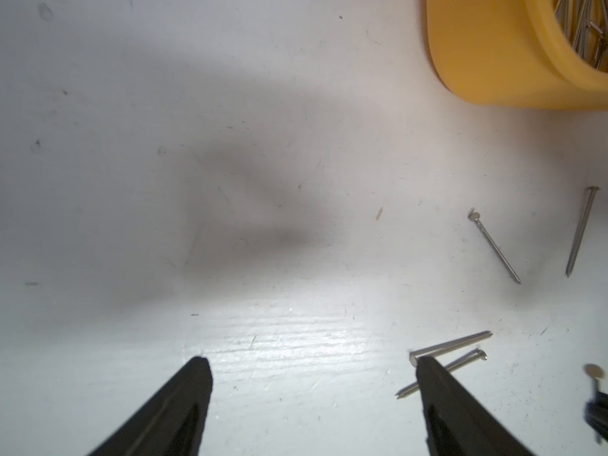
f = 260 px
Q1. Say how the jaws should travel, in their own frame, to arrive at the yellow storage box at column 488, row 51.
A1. right by 8.0 cm; up by 10.1 cm; forward by 7.7 cm

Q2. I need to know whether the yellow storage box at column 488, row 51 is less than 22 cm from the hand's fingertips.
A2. yes

